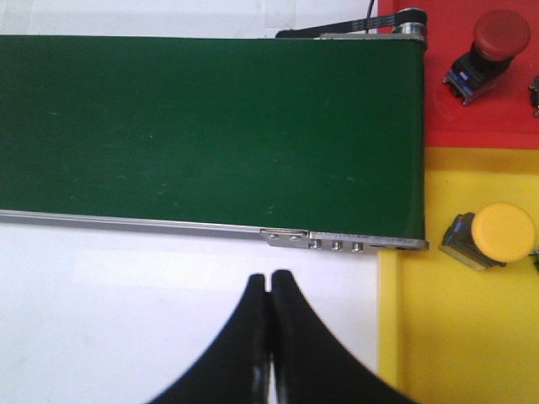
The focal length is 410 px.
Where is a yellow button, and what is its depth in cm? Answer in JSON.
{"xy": [504, 235], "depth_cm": 26.1}
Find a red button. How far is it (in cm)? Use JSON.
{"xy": [502, 34], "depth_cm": 29.4}
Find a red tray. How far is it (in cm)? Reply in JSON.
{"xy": [498, 119], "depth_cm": 35.8}
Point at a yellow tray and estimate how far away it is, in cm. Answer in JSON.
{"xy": [459, 326], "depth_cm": 32.0}
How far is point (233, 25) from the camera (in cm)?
41.2
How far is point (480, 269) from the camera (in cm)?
31.7
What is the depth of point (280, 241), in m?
0.318
